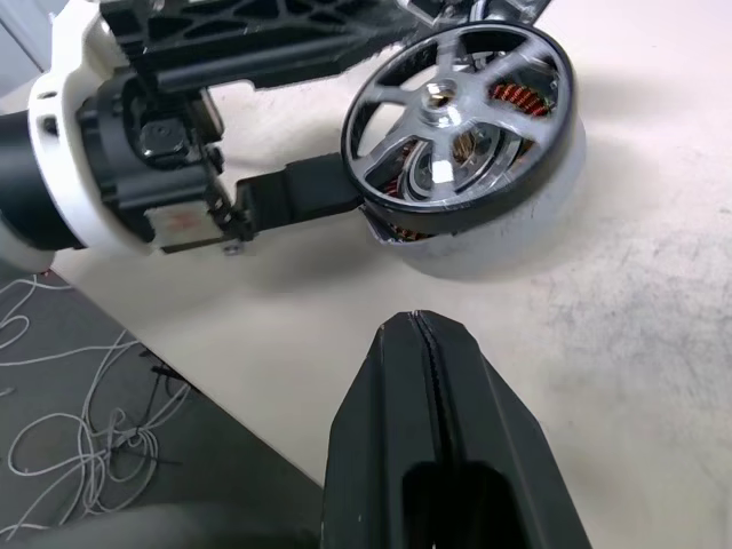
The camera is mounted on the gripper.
Input: Is the camera closer to the rotor near (459, 109) than to the housing near (504, 235)?
Output: Yes
Input: Is the camera closer to the point at (437, 275) than to the point at (474, 120)?
Output: No
Input: Is the camera closer to the point at (569, 351) than to the point at (23, 519)?
Output: Yes
Input: Is the camera closer to the point at (222, 315) than to the point at (483, 216)?
Output: No
